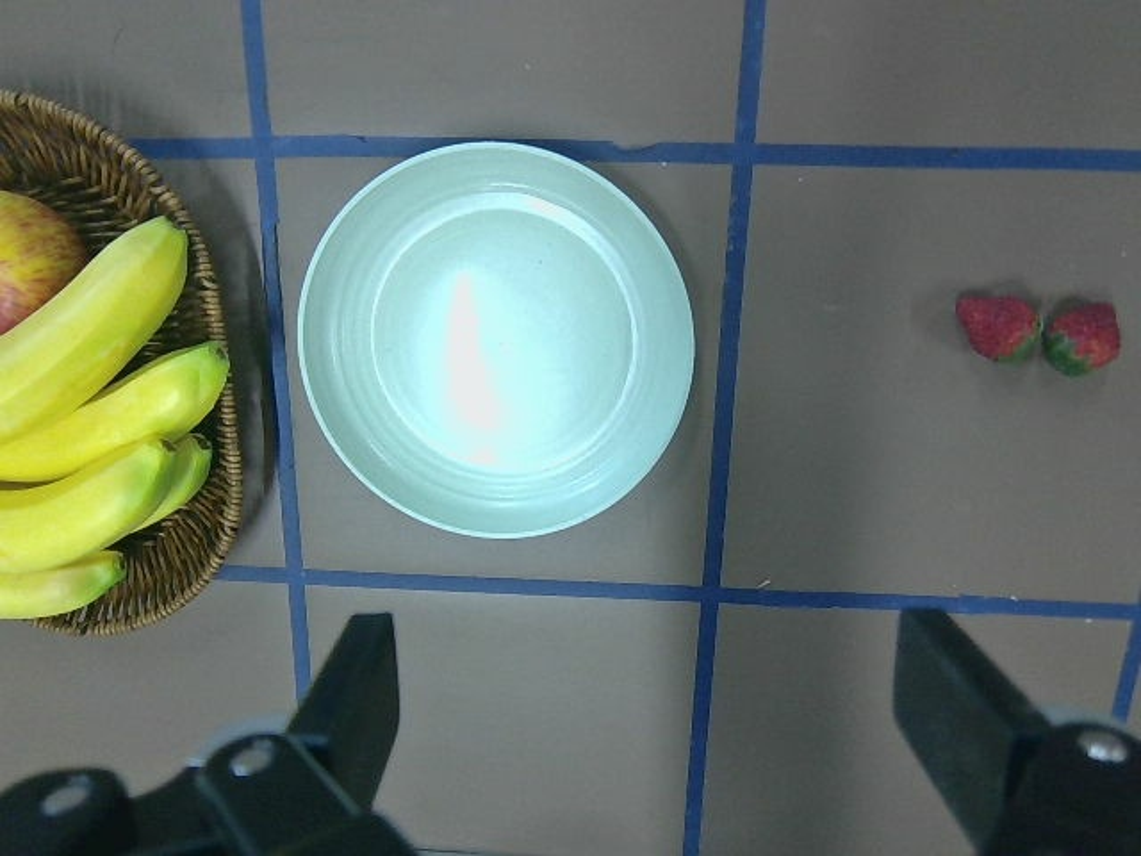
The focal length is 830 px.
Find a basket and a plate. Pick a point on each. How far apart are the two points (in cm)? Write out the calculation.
Basket: at (61, 159), depth ≈ 40.9 cm
Plate: at (496, 321), depth ≈ 42.7 cm
Gap in the image plane ≈ 22.7 cm
Depth gap = 42.7 - 40.9 = 1.8 cm
Distance = √(gap in the image plane² + depth gap²) = √(22.7² + 1.8²) = 22.8 cm
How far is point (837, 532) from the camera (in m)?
0.46
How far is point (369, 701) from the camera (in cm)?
12.7
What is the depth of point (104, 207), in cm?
42.1
